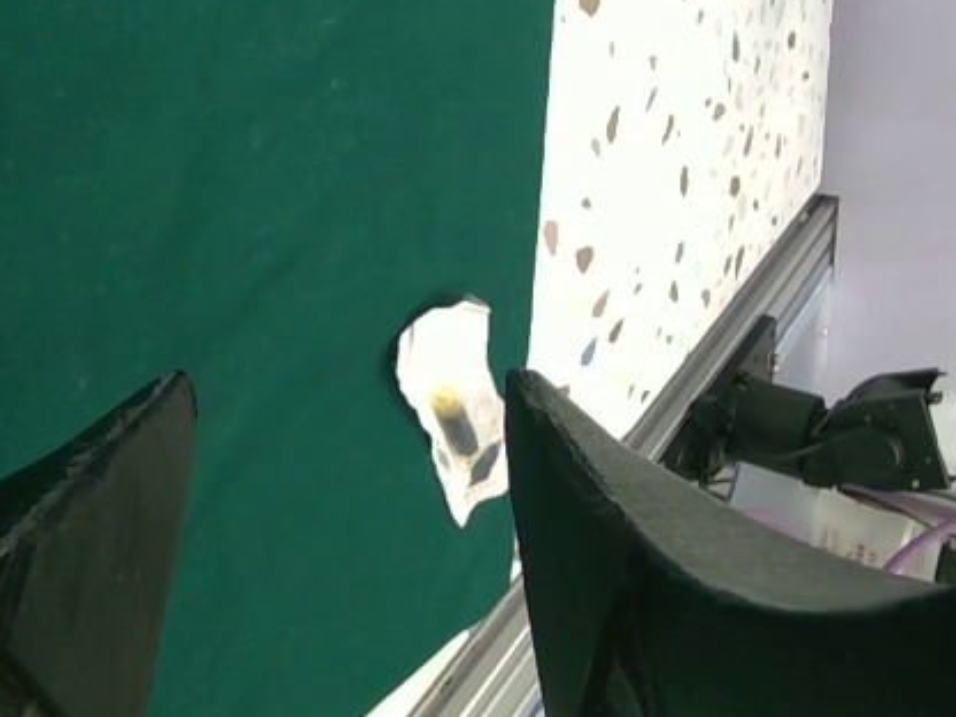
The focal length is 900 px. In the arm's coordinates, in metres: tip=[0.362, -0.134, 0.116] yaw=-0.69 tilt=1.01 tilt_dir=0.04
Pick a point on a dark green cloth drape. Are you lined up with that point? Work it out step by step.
Dark green cloth drape: pixel (102, 12)
Going straight down, the gripper lands at: (33, 267)
Gap right in the picture ~ 0.023 m
Gap up in the picture ~ 0.059 m
Picture right, in the arm's axes = (cos(yaw), sin(yaw)) = (cos(-0.69), sin(-0.69)) = (0.771, -0.637)
Picture up, in the arm's axes = (-sin(yaw), cos(yaw)) = (0.637, 0.771)
Move = gap right * picture right + gap up * picture up = 0.023 * (0.771, -0.637) + 0.059 * (0.637, 0.771) = (0.055, 0.031) m
Target = tip + move = (0.362, -0.134) + (0.055, 0.031) = (0.417, -0.103) m
Length of the move = sqrt(0.055**2 + 0.031**2) = 0.063 m
Lined up (within 0.02 m)? 0.063 >= 0.02, so no
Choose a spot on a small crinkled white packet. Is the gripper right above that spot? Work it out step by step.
Small crinkled white packet: pixel (444, 375)
Going straight down, the gripper lands at: (33, 267)
Gap right in the picture ~ 0.164 m
Gap up in the picture ~ -0.079 m
Picture right, in the arm's axes = (cos(yaw), sin(yaw)) = (cos(-0.69), sin(-0.69)) = (0.771, -0.637)
Picture up, in the arm's axes = (-sin(yaw), cos(yaw)) = (0.637, 0.771)
Move = gap right * picture right + gap up * picture up = 0.164 * (0.771, -0.637) + (-0.079) * (0.637, 0.771) = (0.076, -0.165) m
Target = tip + move = (0.362, -0.134) + (0.076, -0.165) = (0.438, -0.299) m
Length of the move = sqrt(0.076**2 + (-0.165)**2) = 0.182 m
Lined up (within 0.02 m)? 0.182 >= 0.02, so no
